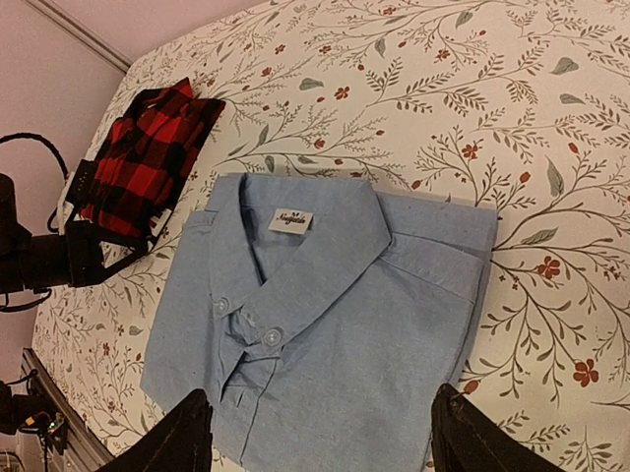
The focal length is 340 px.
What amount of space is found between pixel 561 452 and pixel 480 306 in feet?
0.391

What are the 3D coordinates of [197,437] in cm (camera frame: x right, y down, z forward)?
(-3.4, 5.8, 7.9)

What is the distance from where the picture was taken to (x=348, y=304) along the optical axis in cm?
21.8

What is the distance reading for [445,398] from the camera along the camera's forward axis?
3.31 inches

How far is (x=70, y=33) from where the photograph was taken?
54.0 cm

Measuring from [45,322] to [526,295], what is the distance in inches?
29.24

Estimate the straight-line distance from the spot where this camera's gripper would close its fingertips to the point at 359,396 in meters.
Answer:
0.120

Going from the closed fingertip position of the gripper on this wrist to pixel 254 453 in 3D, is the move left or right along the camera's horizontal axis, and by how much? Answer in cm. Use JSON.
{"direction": "left", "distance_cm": 4.7}

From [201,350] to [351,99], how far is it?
263 mm

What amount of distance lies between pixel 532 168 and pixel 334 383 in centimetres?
20.7

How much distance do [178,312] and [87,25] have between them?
0.740 meters

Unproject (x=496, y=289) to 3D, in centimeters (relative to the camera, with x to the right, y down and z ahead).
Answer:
(12.0, 3.7, 20.0)

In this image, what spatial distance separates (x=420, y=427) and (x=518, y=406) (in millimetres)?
66

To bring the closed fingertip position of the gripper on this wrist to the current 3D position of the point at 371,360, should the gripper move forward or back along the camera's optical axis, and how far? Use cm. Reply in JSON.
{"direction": "forward", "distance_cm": 10.9}

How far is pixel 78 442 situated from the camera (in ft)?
1.157

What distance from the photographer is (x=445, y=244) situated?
21.0 centimetres

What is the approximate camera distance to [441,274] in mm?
200

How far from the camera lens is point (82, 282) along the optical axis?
27.9 centimetres

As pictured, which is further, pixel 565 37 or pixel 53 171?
pixel 53 171

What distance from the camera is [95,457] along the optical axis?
12.84 inches

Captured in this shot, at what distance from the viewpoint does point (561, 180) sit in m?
0.197

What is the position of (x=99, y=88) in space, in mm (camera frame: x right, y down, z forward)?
(-527, -353, 646)

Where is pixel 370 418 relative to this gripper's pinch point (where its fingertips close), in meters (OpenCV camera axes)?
(0.033, 0.066, 0.098)

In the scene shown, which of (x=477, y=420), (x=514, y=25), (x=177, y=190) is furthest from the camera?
(x=177, y=190)

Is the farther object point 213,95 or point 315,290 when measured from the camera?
point 213,95

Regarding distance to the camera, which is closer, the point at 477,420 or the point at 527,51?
the point at 477,420

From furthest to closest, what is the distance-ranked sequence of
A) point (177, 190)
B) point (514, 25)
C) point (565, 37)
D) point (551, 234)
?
1. point (177, 190)
2. point (514, 25)
3. point (565, 37)
4. point (551, 234)
